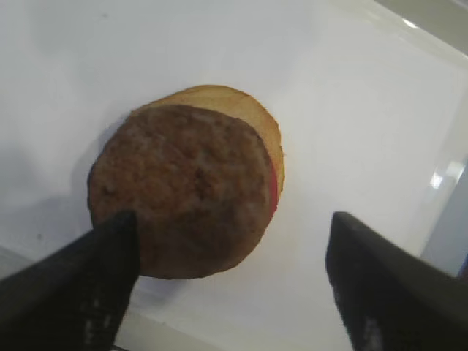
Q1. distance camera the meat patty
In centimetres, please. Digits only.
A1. 17.1

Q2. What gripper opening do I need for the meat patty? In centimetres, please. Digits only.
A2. 8.9

